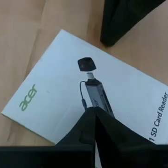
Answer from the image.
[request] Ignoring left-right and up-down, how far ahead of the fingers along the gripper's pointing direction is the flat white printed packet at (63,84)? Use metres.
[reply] 0.013 metres in the pointing direction.
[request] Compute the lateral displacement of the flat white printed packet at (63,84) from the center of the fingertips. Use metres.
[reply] About 0.022 metres left.
